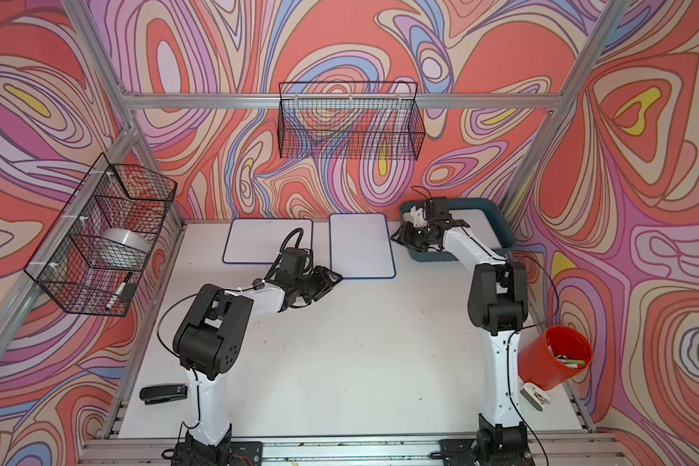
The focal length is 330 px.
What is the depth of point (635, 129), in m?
0.71
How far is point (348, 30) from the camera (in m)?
0.81
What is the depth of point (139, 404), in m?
0.82
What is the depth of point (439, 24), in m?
0.80
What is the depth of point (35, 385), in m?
0.65
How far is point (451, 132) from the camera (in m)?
1.01
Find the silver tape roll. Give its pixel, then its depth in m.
(116, 249), 0.709 m
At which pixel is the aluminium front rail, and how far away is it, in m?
(357, 463), 0.755 m
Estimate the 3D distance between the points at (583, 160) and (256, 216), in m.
1.00
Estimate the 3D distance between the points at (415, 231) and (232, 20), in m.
0.71
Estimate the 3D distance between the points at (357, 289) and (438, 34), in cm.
71.0
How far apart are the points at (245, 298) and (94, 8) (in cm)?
76.4
